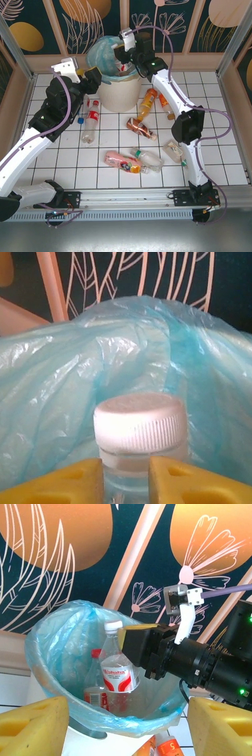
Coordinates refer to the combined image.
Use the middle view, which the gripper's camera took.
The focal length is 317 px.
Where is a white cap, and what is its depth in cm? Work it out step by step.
Position in the image: (142, 424)
Endpoints: (95, 437), (188, 432)
Apparent size = √((188 - 95)² + (437 - 432)²) = 93 px
Physical size ≈ 3.1 cm
Depth = focal length · physical size / apparent size = 317 · 3.1 / 93 = 10.6 cm
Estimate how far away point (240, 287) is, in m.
0.265
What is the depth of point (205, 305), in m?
0.299
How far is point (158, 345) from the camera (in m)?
0.185
